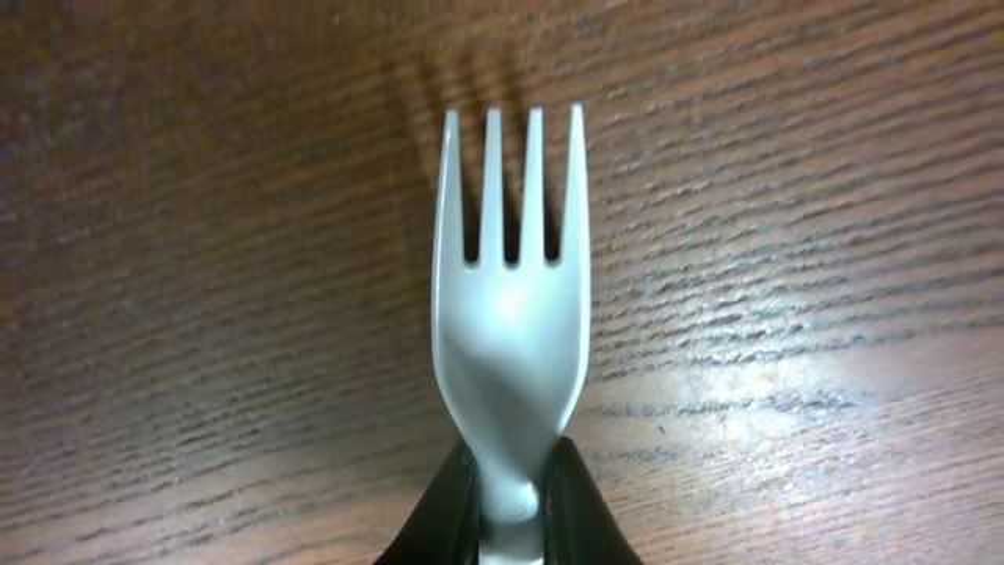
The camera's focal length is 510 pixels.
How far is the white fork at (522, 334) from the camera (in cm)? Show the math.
Physical size ≈ 2.6 cm
Edges: (432, 334), (589, 334)
Size in pixels = 589 − 432 = 157 px
Depth = focal length × physical size / size in pixels = 510 × 2.6 / 157 = 8.4 cm
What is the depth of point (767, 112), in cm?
7.8
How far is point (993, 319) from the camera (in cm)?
9.2
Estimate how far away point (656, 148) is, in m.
0.079
